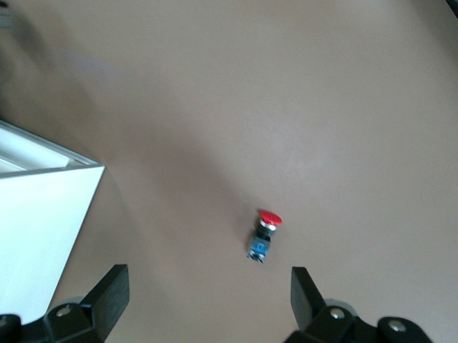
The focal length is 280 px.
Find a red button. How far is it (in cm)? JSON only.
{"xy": [264, 233], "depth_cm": 44.7}
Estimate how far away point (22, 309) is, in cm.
42.3
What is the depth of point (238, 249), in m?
0.49
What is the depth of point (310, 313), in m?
0.11
